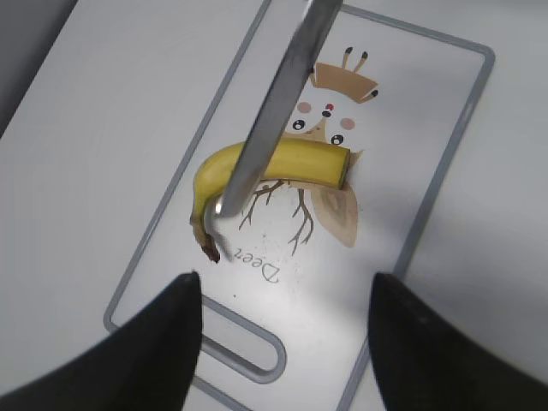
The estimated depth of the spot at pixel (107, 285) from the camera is 15.8 in.
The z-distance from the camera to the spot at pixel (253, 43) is 16.2 in.
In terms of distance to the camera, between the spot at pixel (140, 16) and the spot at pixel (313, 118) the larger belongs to the spot at pixel (140, 16).
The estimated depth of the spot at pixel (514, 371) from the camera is 2.9 in.
